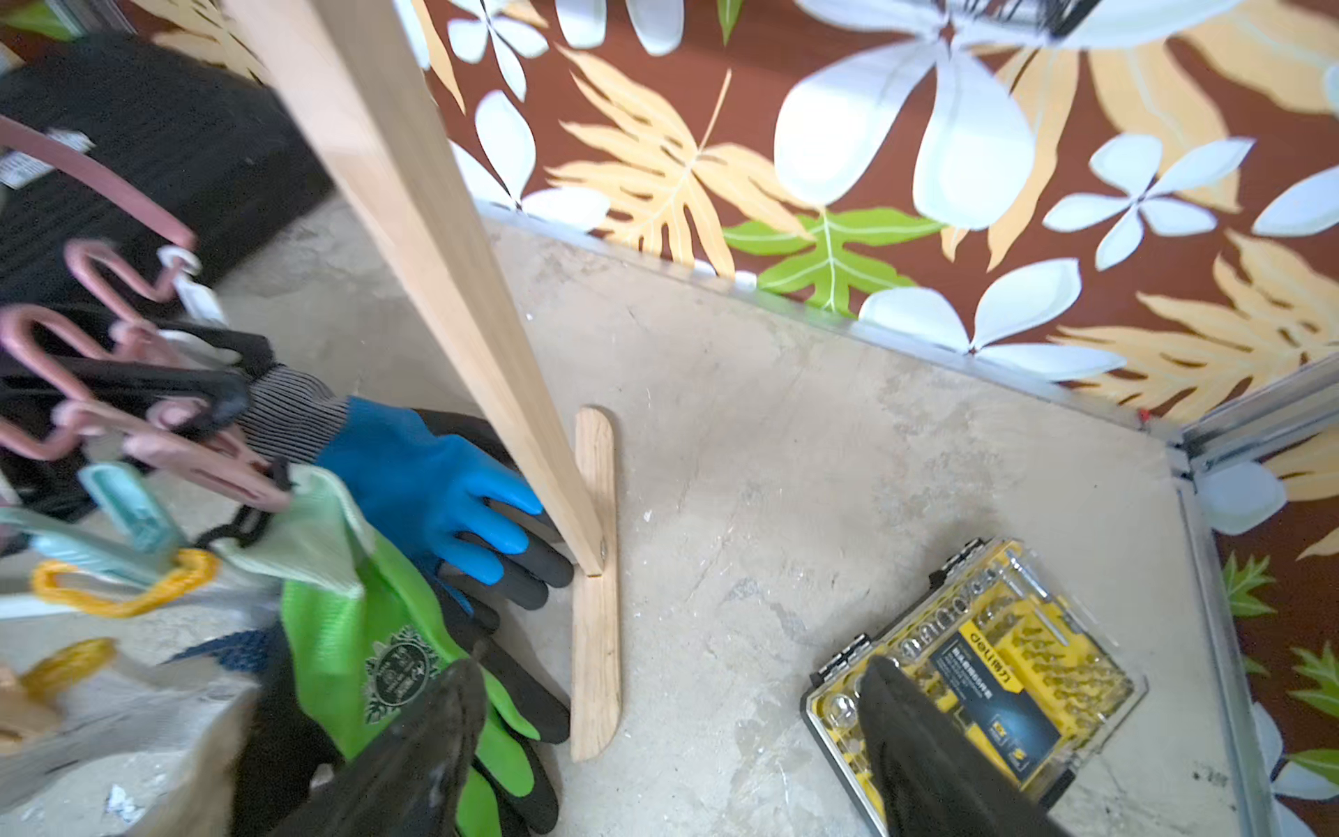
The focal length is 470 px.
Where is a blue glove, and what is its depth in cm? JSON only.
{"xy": [420, 480], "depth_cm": 29.9}
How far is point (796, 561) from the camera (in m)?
0.349
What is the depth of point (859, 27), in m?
0.304
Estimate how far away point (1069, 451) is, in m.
0.408
